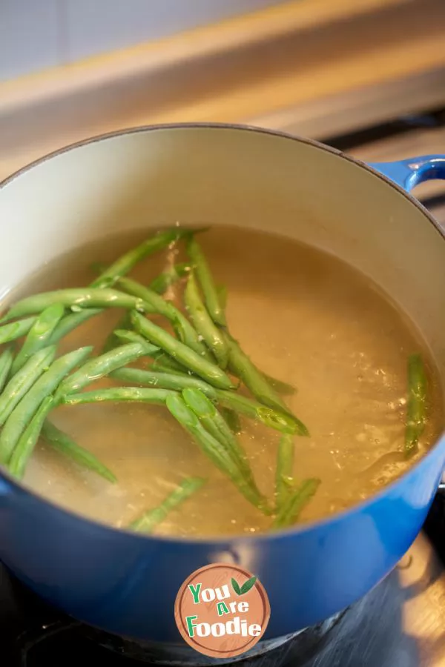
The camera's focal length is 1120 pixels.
- front-most of the trimmed green bean @ (211, 448), the spot at pixel (142, 166): trimmed green bean @ (211, 448)
- front-most of the spot at pixel (136, 44), the spot at pixel (437, 396): spot at pixel (437, 396)
- depth reading for the green bean @ (221, 435) (millimetres): 566
